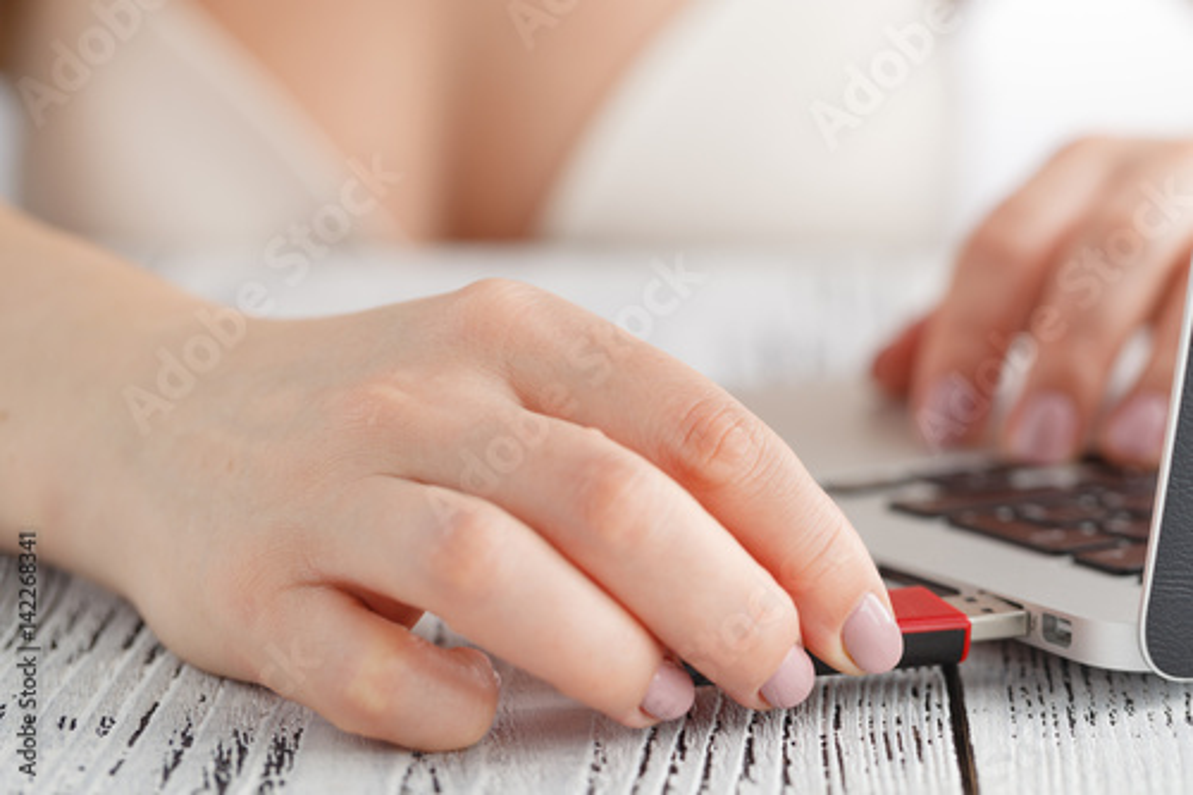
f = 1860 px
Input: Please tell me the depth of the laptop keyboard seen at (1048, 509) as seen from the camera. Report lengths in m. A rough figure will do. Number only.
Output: 0.36
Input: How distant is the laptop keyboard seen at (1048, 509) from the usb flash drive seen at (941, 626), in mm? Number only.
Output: 85
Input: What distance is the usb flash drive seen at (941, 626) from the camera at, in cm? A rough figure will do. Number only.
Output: 29
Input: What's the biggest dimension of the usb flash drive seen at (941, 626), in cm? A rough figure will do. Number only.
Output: 5
